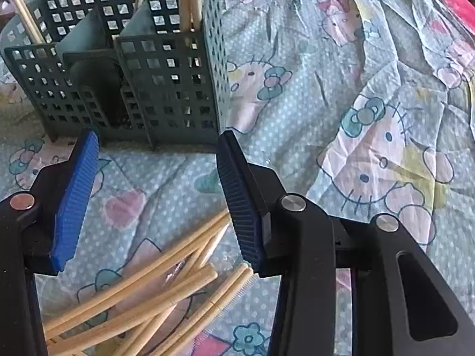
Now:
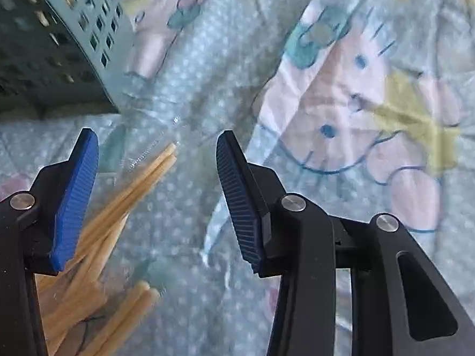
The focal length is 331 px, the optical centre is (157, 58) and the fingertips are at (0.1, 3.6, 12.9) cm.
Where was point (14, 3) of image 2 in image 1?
[177, 64]
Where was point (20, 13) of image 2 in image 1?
[178, 72]
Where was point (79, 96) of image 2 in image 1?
[192, 138]
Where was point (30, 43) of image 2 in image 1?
[174, 93]
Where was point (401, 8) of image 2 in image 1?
[420, 103]
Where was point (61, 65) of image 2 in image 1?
[190, 113]
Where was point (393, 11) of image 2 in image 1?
[414, 105]
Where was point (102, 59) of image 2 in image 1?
[220, 113]
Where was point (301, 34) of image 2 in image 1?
[353, 114]
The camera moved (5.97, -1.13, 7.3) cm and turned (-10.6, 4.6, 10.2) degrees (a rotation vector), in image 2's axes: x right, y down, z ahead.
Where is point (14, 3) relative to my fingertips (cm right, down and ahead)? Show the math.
Match in image 1: (177, 64)
Lens distortion: too large to triangulate
Estimated depth ≈ 13.9 cm
Right of the camera ≈ -6.5 cm
Down from the camera ≈ -2.5 cm
Offset = (right, down, depth) - fingertips = (-6.5, -2.5, 13.9) - (0.1, 3.6, 12.9) = (-6.6, -6.1, 1.0) cm
Is that point where the fingertips would close? no
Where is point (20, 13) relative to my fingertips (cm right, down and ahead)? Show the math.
Match in image 1: (178, 72)
Lens distortion: too large to triangulate
Estimated depth ≈ 14.3 cm
Right of the camera ≈ -6.4 cm
Down from the camera ≈ -2.1 cm
Offset = (right, down, depth) - fingertips = (-6.4, -2.1, 14.3) - (0.1, 3.6, 12.9) = (-6.5, -5.7, 1.4) cm
Is that point where the fingertips would close? no
